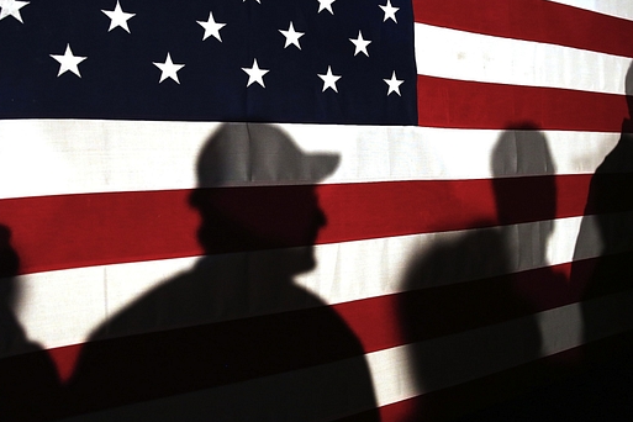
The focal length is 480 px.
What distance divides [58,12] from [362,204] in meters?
0.81

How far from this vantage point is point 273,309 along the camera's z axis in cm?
117

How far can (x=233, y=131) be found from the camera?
1116 millimetres

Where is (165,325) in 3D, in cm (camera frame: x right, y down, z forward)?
(-33, 25, 105)

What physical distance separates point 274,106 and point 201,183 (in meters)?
0.26

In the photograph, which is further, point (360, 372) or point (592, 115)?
point (592, 115)

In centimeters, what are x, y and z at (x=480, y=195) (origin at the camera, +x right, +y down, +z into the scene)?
(52, -5, 149)

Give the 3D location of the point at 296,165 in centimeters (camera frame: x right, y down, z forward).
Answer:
(-5, -11, 118)

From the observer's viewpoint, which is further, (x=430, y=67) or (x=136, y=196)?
(x=430, y=67)

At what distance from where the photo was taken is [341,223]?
4.11 ft

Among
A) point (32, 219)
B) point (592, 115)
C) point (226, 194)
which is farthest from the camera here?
point (592, 115)

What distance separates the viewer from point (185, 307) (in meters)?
1.07

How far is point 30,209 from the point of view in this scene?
3.05ft

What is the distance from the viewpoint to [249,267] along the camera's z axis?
44.7 inches

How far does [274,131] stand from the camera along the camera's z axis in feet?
3.81

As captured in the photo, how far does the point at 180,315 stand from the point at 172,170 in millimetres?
318

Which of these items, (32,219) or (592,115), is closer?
(32,219)

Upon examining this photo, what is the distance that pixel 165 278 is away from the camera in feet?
3.45

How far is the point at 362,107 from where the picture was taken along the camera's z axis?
1.28 metres

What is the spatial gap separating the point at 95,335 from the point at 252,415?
0.41 meters

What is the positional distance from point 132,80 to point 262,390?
765 mm

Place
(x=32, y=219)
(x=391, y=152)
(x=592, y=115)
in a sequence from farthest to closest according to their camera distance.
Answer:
(x=592, y=115) > (x=391, y=152) > (x=32, y=219)

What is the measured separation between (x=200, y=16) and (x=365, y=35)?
456 millimetres
